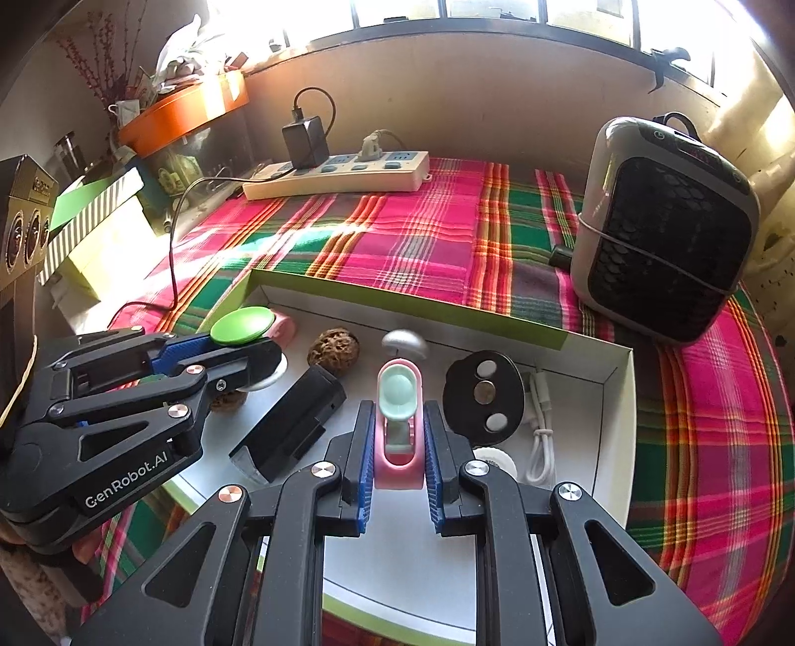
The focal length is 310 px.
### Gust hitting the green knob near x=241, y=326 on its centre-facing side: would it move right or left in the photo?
left

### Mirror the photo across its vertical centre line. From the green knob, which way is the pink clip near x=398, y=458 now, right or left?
left

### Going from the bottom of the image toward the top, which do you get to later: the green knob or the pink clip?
the green knob

